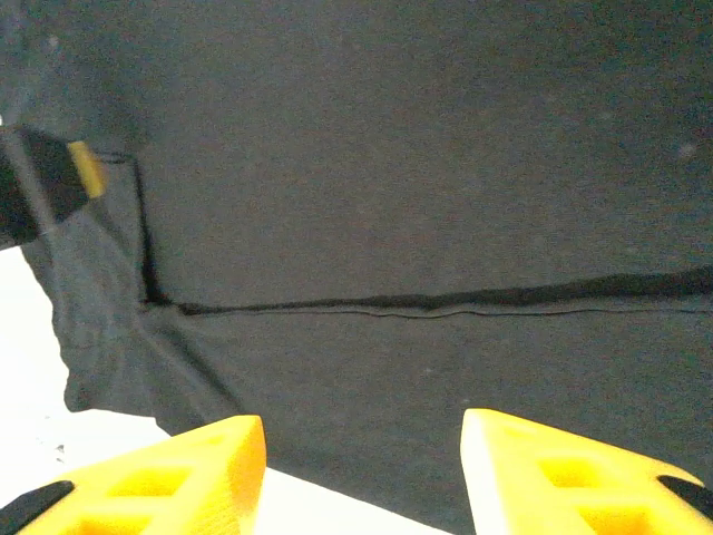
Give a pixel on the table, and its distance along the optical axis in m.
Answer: (28, 390), 0.637 m
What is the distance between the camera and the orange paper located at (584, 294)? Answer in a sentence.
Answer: The camera can't see the orange paper from here.
